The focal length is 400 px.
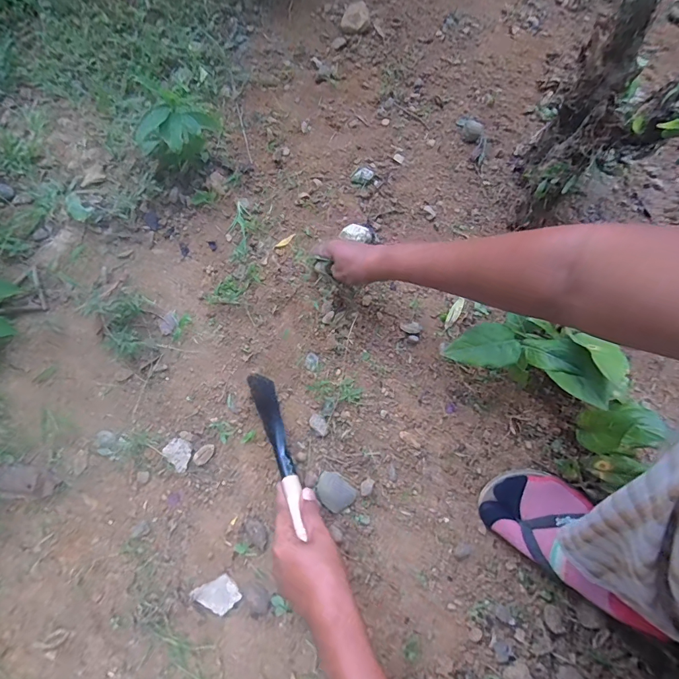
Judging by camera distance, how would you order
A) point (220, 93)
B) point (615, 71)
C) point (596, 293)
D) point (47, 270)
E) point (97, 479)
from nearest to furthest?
point (596, 293) → point (615, 71) → point (97, 479) → point (47, 270) → point (220, 93)

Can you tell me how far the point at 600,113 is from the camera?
1.498ft

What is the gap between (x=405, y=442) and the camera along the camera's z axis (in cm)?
56.4

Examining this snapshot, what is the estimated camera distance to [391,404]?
587 mm

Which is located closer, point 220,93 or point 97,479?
point 97,479

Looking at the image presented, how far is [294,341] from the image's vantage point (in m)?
0.62

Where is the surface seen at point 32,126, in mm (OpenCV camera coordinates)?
(-589, -408, 770)

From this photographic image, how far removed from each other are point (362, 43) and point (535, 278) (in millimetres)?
726

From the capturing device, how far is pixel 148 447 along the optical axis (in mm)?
575

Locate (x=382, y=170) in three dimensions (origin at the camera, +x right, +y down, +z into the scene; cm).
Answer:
(7.5, -29.8, 70.7)

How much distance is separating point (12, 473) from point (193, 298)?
350 mm

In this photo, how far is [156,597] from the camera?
1.714 feet

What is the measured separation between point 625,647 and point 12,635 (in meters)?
0.76

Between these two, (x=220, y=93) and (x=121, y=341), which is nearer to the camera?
(x=121, y=341)

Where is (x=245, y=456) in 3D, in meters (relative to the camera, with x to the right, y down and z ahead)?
(-0.136, 0.170, 0.581)

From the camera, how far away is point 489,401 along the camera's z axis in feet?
1.85

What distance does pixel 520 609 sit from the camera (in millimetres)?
501

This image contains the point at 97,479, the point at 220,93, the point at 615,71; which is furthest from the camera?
the point at 220,93

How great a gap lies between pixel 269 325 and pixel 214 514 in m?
0.28

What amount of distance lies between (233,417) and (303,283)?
234 mm

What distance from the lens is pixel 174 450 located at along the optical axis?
0.57 metres

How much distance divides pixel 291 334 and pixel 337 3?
72.5cm

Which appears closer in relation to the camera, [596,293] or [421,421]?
[596,293]
